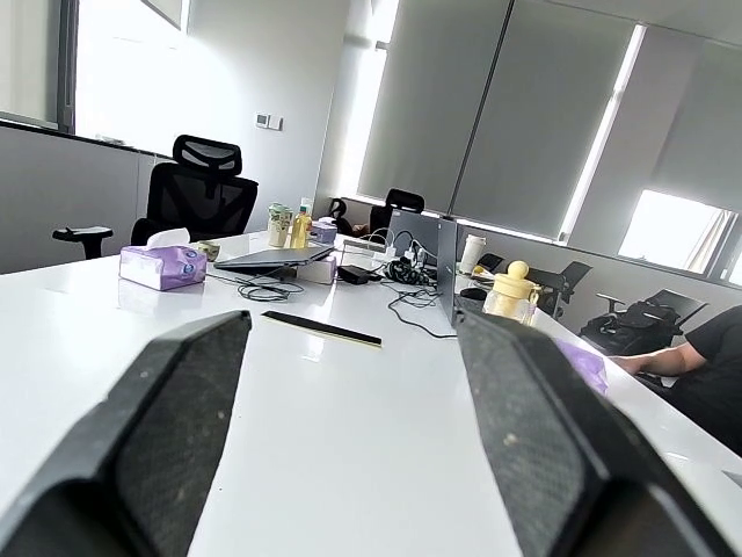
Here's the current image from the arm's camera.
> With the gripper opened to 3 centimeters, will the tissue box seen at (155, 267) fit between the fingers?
no
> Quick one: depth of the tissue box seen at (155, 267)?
61.6 centimeters
